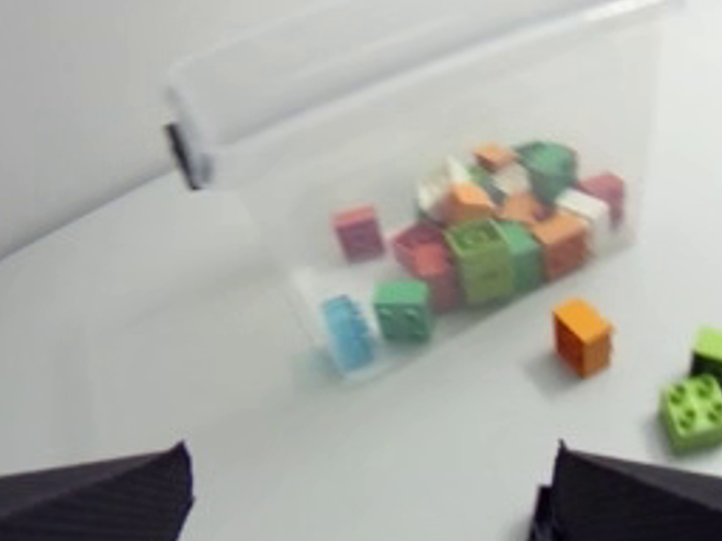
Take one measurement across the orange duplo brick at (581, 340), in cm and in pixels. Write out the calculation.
True span ≈ 4.1 cm
Edge pixels: (581, 301), (581, 375)
Apparent span = 375 - 301 = 74 px
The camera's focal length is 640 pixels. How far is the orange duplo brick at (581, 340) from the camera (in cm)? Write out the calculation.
Depth = focal length × true span / apparent span = 640 × 4.1 / 74 = 35.5 cm
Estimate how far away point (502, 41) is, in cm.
27.6
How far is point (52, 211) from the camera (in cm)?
66.8
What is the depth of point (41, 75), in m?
0.58
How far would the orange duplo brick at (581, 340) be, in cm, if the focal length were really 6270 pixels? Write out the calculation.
Depth = focal length × true span / apparent span = 6270 × 4.1 / 74 = 347.4 cm
